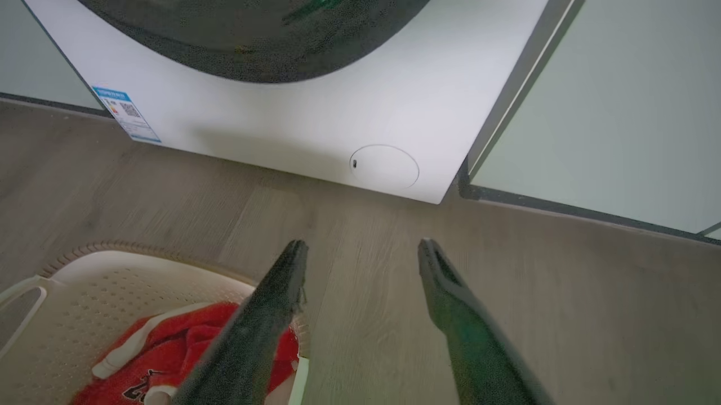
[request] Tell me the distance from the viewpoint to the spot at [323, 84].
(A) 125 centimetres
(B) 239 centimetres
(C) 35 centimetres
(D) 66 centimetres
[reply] C
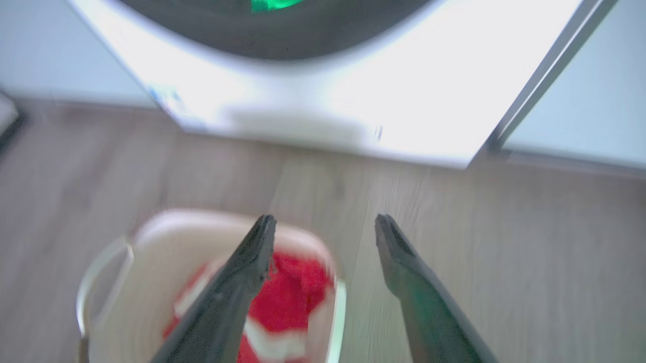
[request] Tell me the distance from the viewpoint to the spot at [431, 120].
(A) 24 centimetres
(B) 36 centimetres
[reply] B
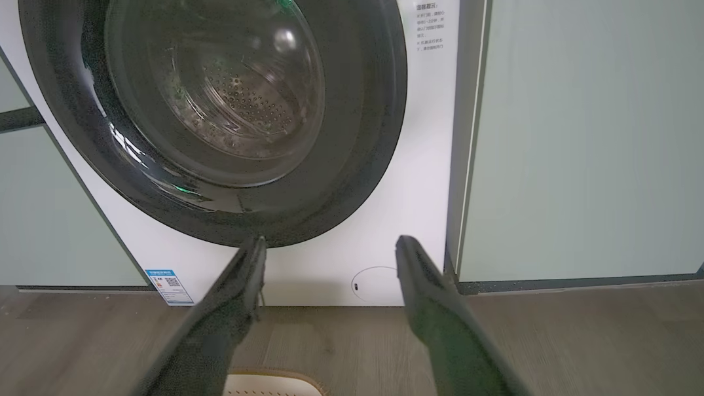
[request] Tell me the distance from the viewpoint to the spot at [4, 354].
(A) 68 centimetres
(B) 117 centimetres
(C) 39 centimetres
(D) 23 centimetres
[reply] A
